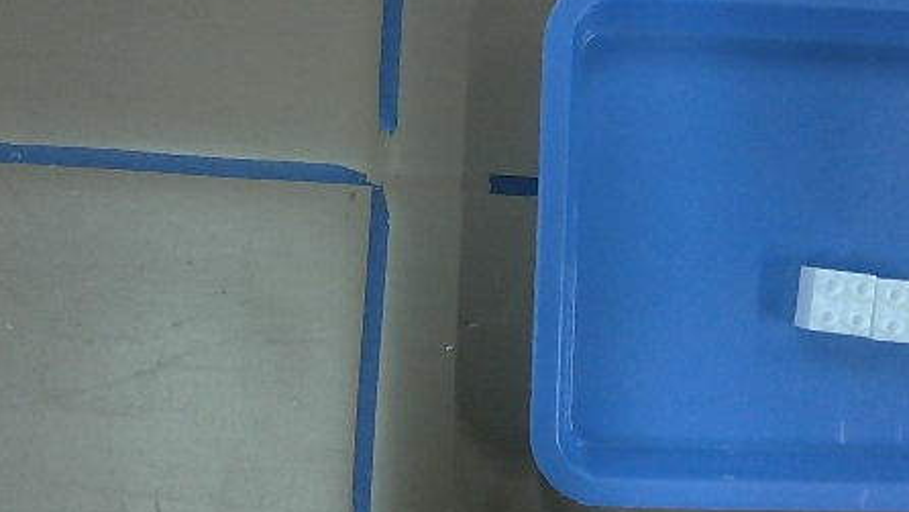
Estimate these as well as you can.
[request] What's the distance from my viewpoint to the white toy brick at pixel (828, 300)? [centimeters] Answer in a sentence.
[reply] Along the camera's viewing axis, the white toy brick at pixel (828, 300) is 48.8 cm out.
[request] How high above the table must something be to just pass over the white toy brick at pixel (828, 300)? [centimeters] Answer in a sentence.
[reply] The top of the white toy brick at pixel (828, 300) is 2.3 cm above the table.
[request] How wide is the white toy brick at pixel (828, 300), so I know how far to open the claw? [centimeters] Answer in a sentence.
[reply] The white toy brick at pixel (828, 300) is roughly 3.7 cm across.
